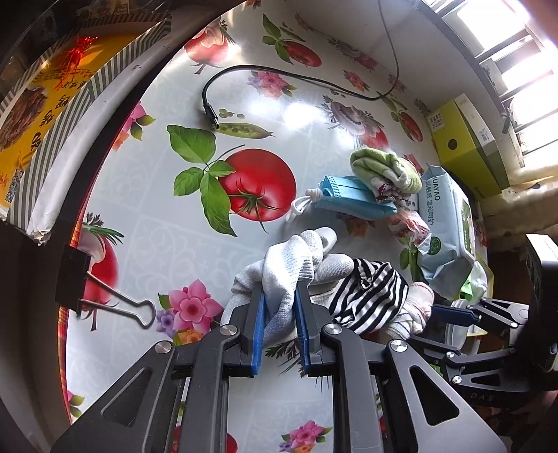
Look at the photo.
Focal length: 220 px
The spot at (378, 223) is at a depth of 22.3 cm.
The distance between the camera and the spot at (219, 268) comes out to 15.6 cm.
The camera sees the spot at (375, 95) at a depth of 29.4 cm.
